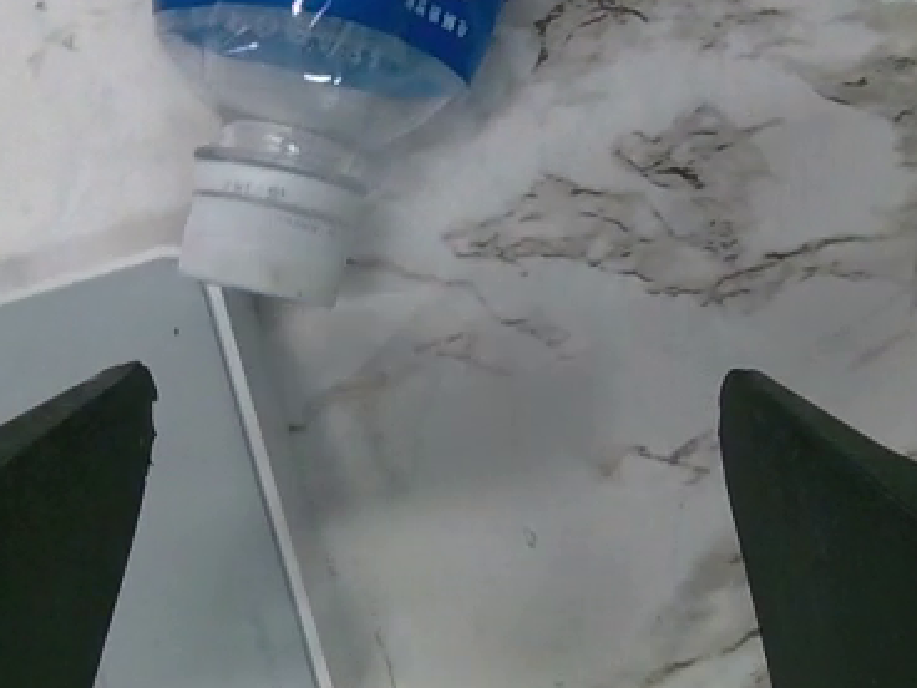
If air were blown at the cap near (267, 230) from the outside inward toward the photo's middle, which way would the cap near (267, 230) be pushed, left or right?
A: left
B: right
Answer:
B
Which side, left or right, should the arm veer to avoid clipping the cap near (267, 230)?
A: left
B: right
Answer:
B
